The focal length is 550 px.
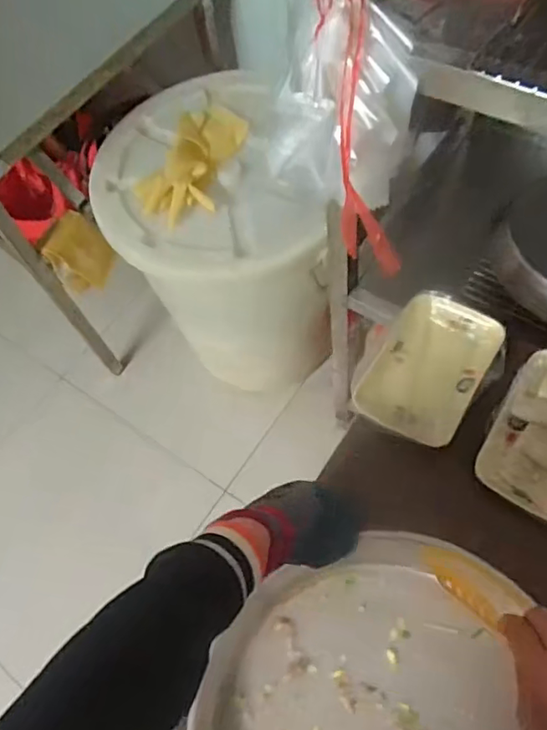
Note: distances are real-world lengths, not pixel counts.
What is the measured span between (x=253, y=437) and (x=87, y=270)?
570 mm

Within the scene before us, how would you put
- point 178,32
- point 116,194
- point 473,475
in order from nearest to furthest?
point 473,475, point 116,194, point 178,32

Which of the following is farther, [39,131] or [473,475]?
[39,131]

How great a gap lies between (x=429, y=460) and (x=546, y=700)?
0.864 ft

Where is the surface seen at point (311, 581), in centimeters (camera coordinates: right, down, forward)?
(3.9, 22.2, 56.7)

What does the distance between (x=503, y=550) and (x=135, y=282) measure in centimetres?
121.6

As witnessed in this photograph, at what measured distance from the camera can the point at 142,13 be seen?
4.224 feet

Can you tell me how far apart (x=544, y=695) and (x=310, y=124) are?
532 mm

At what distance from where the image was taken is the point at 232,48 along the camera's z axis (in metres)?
1.295

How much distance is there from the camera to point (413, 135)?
1.072 meters

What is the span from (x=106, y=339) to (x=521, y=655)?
1.348 m

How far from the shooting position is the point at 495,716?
20.01 inches

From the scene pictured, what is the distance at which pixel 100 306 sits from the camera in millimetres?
1507

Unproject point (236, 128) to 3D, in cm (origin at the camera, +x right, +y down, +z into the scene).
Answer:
(-7.5, -47.9, 111.8)

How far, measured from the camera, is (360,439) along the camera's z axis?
2.058 ft

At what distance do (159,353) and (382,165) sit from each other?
1052 mm

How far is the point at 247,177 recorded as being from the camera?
1.083 metres

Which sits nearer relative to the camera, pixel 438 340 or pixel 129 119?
pixel 438 340

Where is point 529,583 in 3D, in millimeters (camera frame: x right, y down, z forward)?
(262, 224, 565)

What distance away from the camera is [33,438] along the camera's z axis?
155.3 centimetres

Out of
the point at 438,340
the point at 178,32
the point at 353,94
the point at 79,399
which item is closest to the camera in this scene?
the point at 353,94

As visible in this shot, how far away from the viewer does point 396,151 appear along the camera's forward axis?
571 mm

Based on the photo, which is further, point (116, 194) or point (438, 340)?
point (116, 194)
